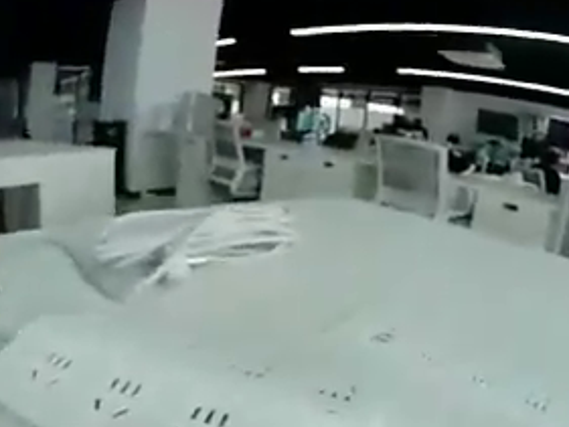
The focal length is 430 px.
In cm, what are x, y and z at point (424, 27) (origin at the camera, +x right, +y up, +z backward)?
(151.6, 217.0, -437.0)

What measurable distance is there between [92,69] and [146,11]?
1.338m

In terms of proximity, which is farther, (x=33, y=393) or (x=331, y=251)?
(x=331, y=251)

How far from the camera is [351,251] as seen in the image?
531 millimetres

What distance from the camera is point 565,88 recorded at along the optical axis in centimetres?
413.2

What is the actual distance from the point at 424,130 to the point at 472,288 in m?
4.816

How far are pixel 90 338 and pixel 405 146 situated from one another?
2.209 metres

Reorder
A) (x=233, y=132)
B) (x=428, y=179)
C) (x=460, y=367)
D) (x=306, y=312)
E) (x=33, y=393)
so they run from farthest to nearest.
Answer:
(x=233, y=132)
(x=428, y=179)
(x=306, y=312)
(x=460, y=367)
(x=33, y=393)

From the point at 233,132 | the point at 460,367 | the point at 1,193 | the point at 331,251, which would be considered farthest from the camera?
the point at 233,132

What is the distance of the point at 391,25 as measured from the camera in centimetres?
454.6

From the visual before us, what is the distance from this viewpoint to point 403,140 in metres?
2.253

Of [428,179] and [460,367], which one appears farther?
[428,179]

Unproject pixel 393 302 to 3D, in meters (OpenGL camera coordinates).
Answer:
(0.101, -0.080, -0.379)

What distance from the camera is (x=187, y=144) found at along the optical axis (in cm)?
383.2

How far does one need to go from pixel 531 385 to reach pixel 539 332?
10.9cm

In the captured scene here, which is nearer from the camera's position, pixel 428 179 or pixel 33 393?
pixel 33 393

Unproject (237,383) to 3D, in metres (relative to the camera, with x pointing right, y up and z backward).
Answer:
(-0.022, -0.079, -0.188)

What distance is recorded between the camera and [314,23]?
4.993m

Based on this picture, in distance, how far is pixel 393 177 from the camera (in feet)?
7.610

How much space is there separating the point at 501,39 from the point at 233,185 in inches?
132.52

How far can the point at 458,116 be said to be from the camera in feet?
16.037

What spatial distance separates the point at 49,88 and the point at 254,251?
225.01 inches

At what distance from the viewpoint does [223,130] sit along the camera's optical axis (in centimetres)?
351.1
